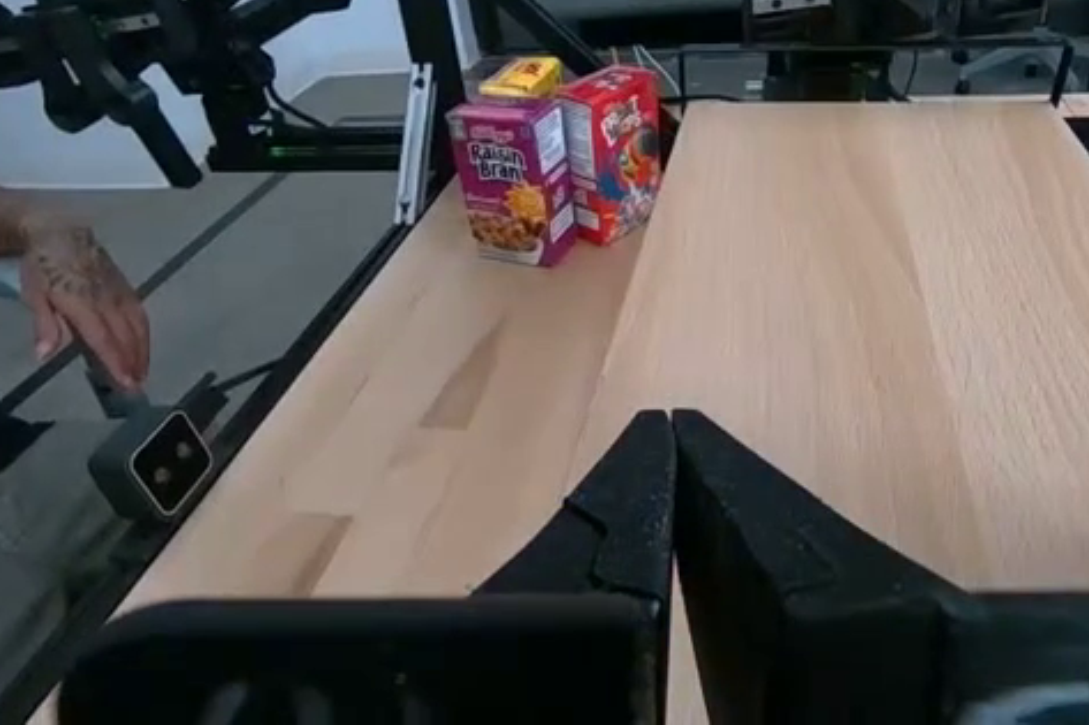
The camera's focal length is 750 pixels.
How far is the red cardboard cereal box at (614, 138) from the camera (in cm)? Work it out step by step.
Physical span ≈ 12.7 cm
Opposite edges: (605, 70), (627, 230)
Span in the image = sqrt((627 - 605)^2 + (230 - 70)^2) = 162 px
Depth = focal length * physical span / span in the image = 750 * 12.7 / 162 = 58.8 cm
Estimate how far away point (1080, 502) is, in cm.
18.9
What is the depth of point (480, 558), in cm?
36.9
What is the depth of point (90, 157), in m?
3.043
